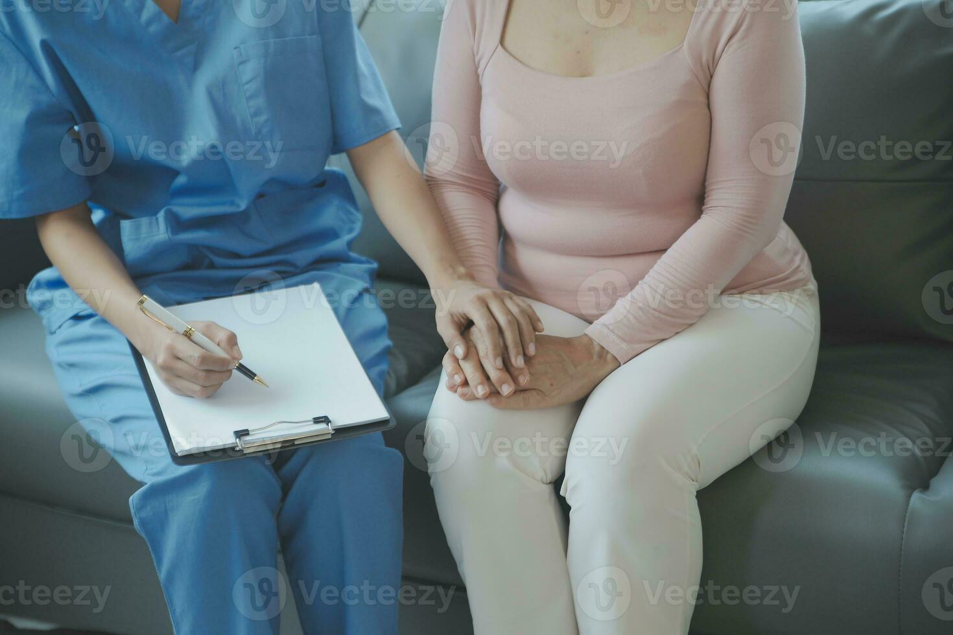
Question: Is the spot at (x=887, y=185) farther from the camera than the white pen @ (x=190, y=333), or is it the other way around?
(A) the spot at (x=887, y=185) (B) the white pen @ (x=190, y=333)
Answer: A

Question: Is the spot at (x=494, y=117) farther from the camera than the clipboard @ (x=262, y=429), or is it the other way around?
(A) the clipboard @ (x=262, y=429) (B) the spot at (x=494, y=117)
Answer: B

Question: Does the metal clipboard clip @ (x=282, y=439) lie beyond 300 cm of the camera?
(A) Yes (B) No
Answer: B

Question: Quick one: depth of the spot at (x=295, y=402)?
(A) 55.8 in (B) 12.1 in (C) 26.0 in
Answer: A

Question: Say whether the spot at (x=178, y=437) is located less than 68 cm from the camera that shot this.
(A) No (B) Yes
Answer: A

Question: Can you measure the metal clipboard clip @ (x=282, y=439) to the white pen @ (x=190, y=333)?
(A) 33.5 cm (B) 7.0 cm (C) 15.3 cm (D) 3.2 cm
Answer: C

